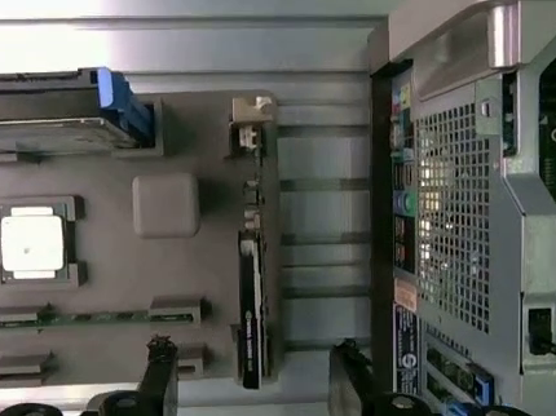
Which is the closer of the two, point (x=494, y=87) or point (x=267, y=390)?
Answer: point (x=494, y=87)
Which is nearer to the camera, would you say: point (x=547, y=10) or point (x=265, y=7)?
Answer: point (x=547, y=10)
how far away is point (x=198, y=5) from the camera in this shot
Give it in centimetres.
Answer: 36.4
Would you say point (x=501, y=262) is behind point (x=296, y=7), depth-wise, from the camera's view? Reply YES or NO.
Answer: NO
